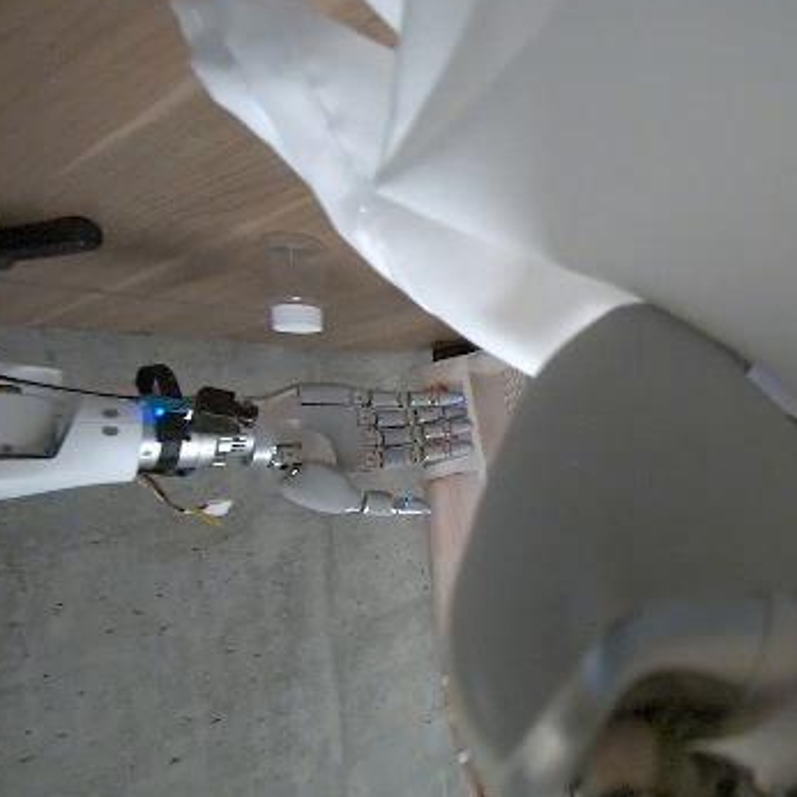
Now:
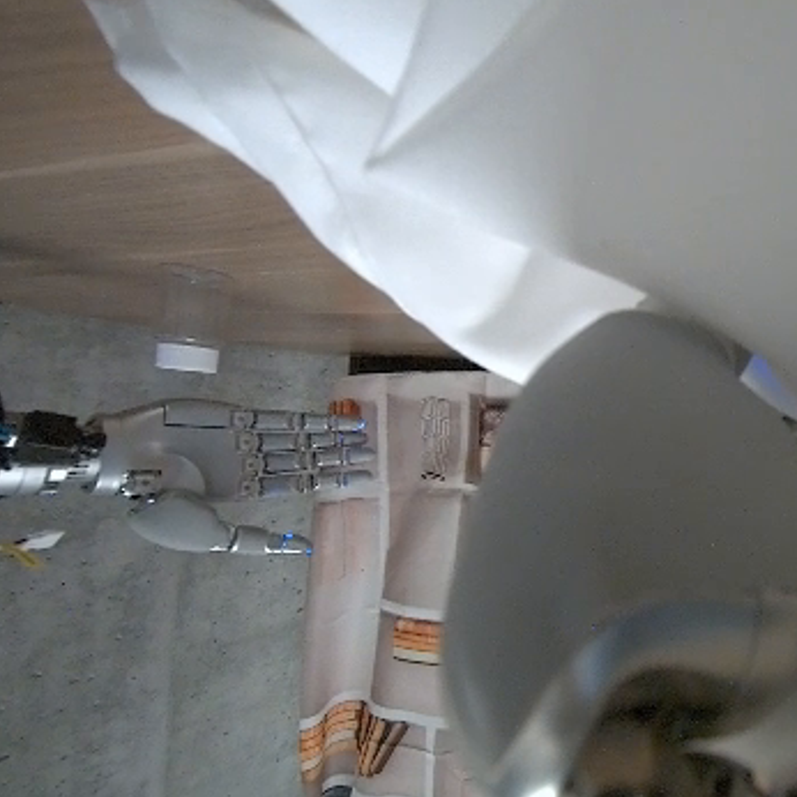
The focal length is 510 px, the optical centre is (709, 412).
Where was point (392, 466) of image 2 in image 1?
[484, 440]
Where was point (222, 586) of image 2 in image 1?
[359, 568]
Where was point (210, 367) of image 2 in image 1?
[317, 325]
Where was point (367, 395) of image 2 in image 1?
[453, 376]
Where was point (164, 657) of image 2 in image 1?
[324, 632]
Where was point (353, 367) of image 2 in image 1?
[436, 355]
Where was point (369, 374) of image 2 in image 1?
[451, 358]
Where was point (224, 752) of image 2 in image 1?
[384, 713]
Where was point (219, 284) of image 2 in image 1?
[313, 254]
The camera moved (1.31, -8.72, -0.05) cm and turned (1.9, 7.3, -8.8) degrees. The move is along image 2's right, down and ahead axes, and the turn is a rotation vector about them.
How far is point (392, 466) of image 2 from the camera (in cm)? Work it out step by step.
Match in image 1: (484, 440)
Lens distortion: small
With the camera's turn undone = (484, 440) rotated by (-1.9, -7.3, 8.8) degrees = (398, 417)
Disparity in y = 417 − 466 = -49 px
Pixels from centre = 417 − 412 = 5 px
Depth = (focal length × move down − pixels from centre × move ahead) / disparity = (510 × (-8.72) − 5 × (-0.05)) / (-49) = (-4447.2 − (-0.25)) / (-49) = -4446.95 / (-49) = 90.8 cm
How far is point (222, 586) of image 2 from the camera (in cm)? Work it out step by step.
Match in image 1: (359, 568)
Lens distortion: small, but non-square pixels can throw off triangulation
Depth ≈ 90.1 cm
